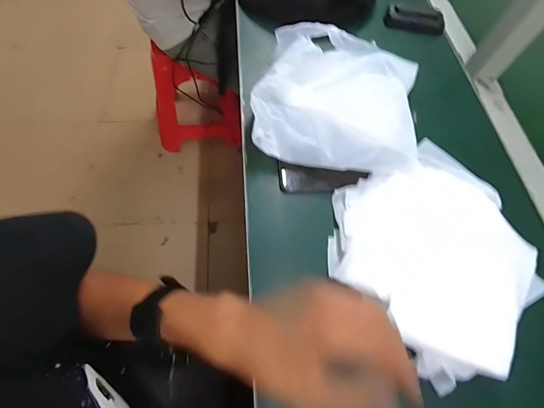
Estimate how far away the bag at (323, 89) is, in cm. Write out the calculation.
Edge pixels: (251, 91), (411, 91)
Actual size: about 23.6 cm
Size in the image = 411 - 251 = 160 px
Focal length: about 310 px
Distance from the camera = focal length * actual size / size in the image = 310 * 23.6 / 160 = 45.7 cm
